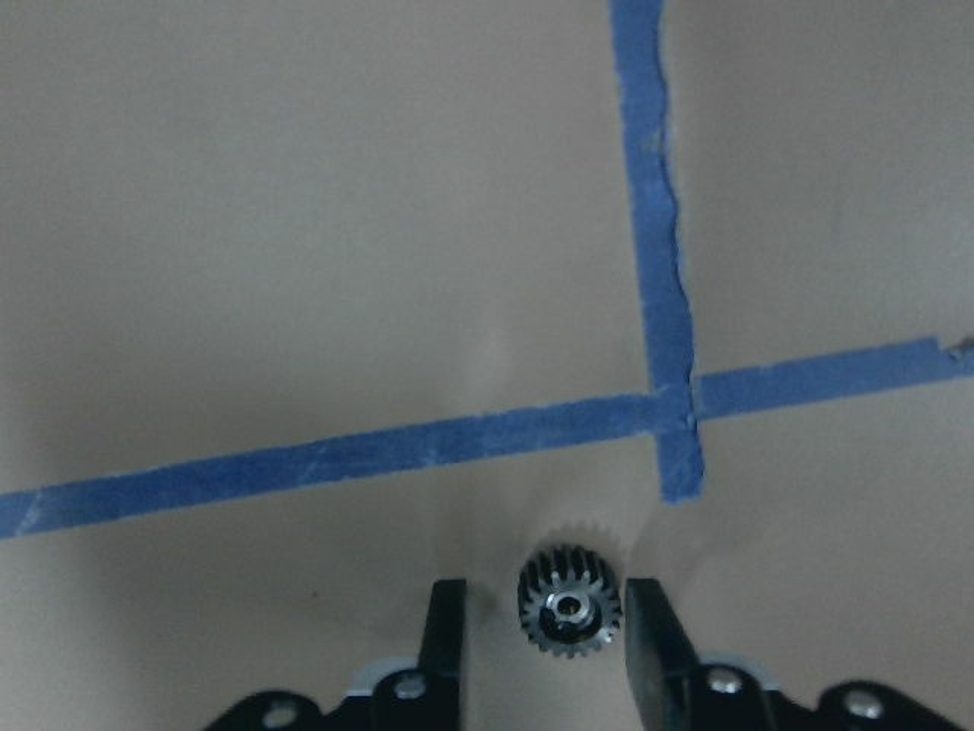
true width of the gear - 22 millimeters
